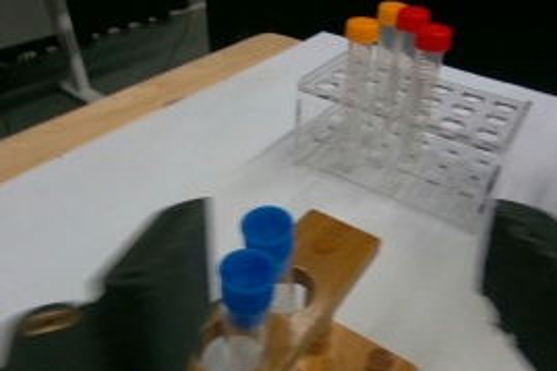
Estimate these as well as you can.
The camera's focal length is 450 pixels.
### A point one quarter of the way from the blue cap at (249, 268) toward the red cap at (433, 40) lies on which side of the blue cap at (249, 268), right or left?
Right

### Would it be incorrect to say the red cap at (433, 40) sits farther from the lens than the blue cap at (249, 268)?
No

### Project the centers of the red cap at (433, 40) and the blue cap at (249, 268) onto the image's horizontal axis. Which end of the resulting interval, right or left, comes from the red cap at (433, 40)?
Right

